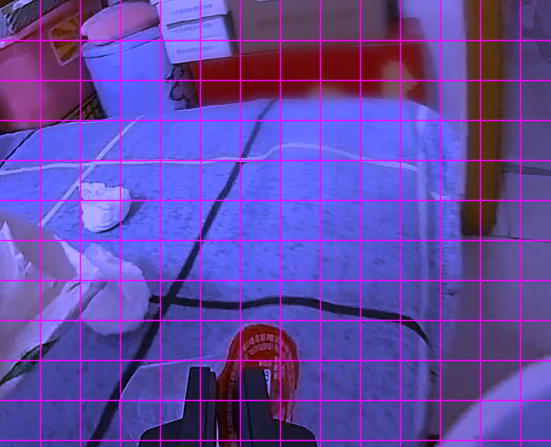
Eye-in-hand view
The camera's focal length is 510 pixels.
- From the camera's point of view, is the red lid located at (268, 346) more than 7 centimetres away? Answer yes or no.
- Yes.
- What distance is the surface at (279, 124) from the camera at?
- 46.3 centimetres.
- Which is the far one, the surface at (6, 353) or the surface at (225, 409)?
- The surface at (6, 353).
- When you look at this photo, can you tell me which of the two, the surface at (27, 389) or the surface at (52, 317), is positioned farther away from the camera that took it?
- The surface at (27, 389).
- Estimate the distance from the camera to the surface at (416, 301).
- 27.9 centimetres.
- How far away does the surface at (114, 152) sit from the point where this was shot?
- 49.3 centimetres.
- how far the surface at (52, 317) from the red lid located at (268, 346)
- 8.7 centimetres.
